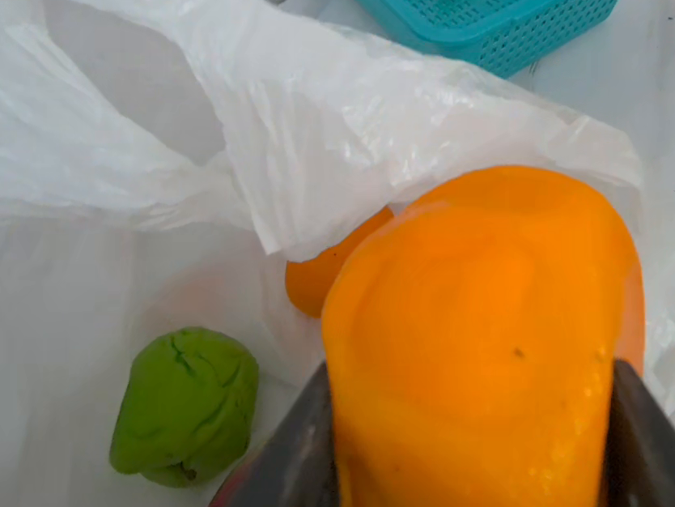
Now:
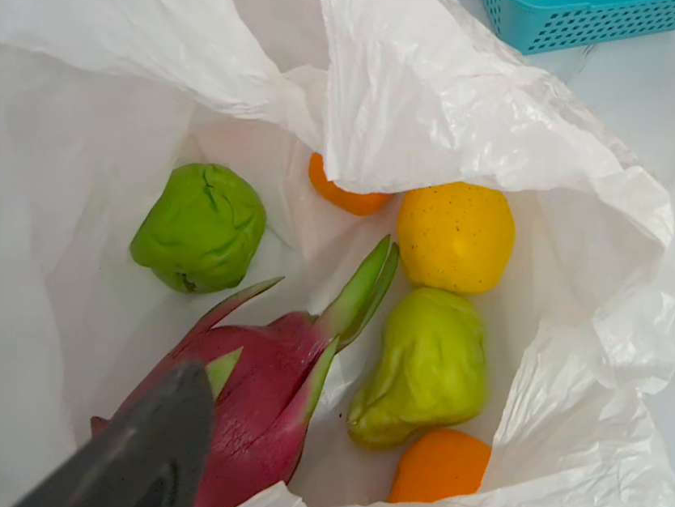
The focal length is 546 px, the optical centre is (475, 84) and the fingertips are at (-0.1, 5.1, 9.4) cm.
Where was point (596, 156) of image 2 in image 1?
[535, 121]
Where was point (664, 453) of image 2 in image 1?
out of view
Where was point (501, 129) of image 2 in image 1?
[420, 125]
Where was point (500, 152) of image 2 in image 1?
[429, 152]
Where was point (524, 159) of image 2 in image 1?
[457, 149]
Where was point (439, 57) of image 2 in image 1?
[332, 74]
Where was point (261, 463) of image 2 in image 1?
out of view
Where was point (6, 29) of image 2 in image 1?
out of view
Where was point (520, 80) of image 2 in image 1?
[431, 73]
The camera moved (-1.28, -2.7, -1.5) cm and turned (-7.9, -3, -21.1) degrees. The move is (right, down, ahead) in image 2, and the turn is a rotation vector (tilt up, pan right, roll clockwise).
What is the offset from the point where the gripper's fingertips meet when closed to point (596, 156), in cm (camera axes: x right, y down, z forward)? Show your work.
Same point in image 1: (535, 121)
Lens distortion: small
Without the rotation = (535, 121) rotated by (7.9, 3, 21.1) degrees = (560, 72)
Disparity in y = 72 − 156 = -84 px
Pixels from centre = 72 − 84 = -12 px
Depth = (focal length × move down − pixels from centre × move ahead) ÷ disparity = (546 × (-2.7) − (-12) × (-1.5)) ÷ (-84) = (-1474.2 − 18) ÷ (-84) = -1492.2 ÷ (-84) = 17.8 cm
Right of the camera = (x − centre x) × depth ÷ focal length = (596 − 475) × 17.8 ÷ 546 = 3.9 cm
Down from the camera = (y − centre y) × depth ÷ focal length = (156 − 84) × 17.8 ÷ 546 = 2.3 cm
From the fingertips = (right, down, depth) − fingertips = (3.9, 2.3, 17.8) − (-0.1, 5.1, 9.4) = (4.0, -2.8, 8.4) cm
Between the fingers? no
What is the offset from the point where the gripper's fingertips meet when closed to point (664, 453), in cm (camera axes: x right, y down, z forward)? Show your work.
Same point in image 1: out of view, so can't triangulate
Depth ≈ 22.6 cm
Right of the camera ≈ 7.9 cm
Down from the camera ≈ 14.3 cm
From the fingertips = (right, down, depth) − fingertips = (7.9, 14.3, 22.6) − (-0.1, 5.1, 9.4) = (8.0, 9.2, 13.2) cm
Between the fingers? no
